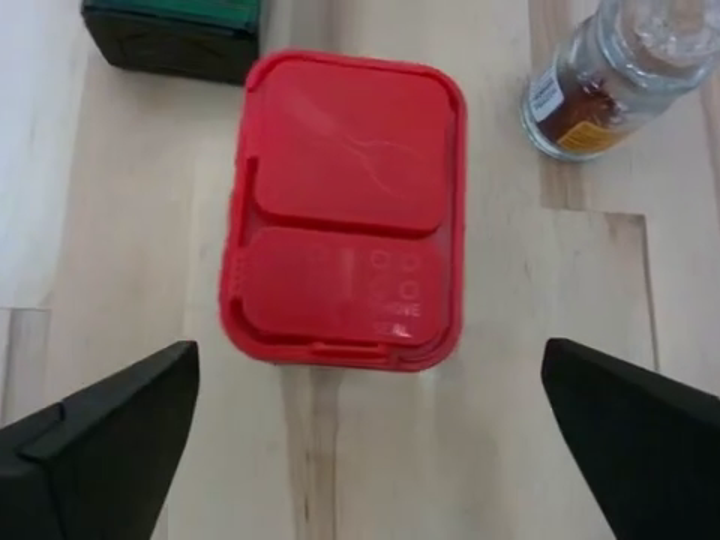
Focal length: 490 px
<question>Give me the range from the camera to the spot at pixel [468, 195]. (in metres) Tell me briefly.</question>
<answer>From the lens, the spot at pixel [468, 195] is about 0.189 m away.</answer>
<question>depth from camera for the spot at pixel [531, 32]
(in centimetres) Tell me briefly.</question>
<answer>The z-distance from the camera to the spot at pixel [531, 32] is 20.8 cm.</answer>
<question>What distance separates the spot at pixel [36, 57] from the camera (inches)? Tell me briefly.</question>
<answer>From the viewpoint of this photo, the spot at pixel [36, 57] is 6.7 in away.</answer>
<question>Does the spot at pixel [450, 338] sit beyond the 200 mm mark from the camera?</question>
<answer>No</answer>
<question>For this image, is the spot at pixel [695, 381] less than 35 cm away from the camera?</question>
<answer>Yes</answer>
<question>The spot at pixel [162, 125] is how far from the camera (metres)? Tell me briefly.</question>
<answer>The camera sees the spot at pixel [162, 125] at a depth of 0.174 m.</answer>
